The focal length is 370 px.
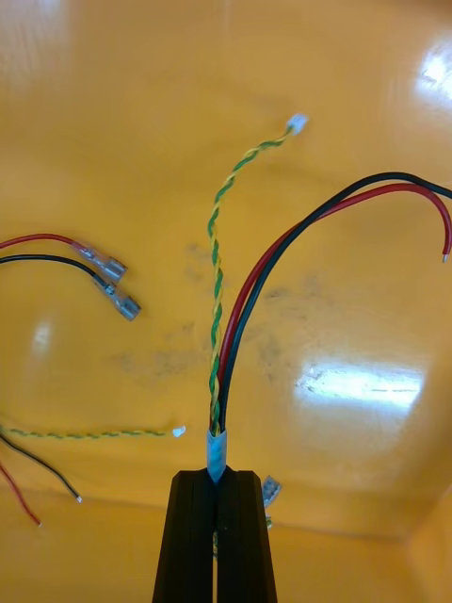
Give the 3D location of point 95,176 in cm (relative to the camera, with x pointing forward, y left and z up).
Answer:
(12.6, 4.2, 4.2)

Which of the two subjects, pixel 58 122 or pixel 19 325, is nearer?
pixel 58 122

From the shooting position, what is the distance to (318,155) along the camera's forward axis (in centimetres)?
12.4

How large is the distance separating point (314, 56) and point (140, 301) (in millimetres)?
103

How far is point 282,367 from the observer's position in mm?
168

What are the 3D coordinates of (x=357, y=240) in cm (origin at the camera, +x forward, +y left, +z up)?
(13.9, -5.2, 2.3)

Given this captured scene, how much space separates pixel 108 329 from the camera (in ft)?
0.512

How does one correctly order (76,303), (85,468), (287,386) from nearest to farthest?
(76,303), (287,386), (85,468)

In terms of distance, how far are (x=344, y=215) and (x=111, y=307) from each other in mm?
96

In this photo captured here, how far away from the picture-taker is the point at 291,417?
0.183m

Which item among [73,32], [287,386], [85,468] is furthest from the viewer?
[85,468]

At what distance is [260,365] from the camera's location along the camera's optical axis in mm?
167

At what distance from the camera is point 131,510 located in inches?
8.41

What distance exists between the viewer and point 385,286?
0.487 feet

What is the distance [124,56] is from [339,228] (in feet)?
0.295

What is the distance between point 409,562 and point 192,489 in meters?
0.213

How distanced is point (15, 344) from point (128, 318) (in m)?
0.055

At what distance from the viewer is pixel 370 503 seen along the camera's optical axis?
0.219 metres

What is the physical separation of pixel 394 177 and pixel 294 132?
3.9cm

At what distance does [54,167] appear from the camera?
0.408 feet

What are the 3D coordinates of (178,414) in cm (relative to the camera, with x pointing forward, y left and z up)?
(18.0, 1.9, -5.5)

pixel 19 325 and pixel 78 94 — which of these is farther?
pixel 19 325
